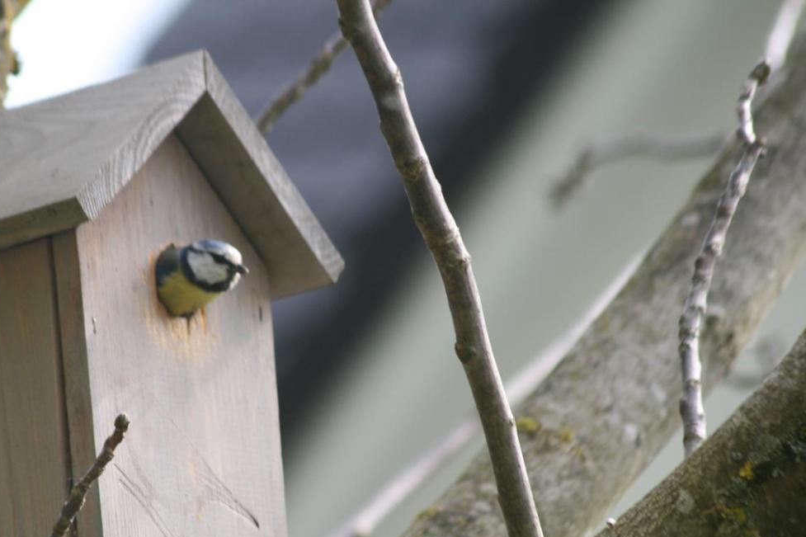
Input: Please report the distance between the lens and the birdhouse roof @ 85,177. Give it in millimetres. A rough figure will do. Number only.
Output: 956
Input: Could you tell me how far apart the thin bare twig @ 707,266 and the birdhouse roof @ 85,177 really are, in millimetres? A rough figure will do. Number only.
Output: 270
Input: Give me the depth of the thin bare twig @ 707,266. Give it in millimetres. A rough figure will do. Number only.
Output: 952
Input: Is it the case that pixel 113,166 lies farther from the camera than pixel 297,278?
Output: no
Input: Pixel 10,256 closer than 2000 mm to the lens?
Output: yes
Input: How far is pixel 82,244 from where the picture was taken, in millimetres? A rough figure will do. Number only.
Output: 967
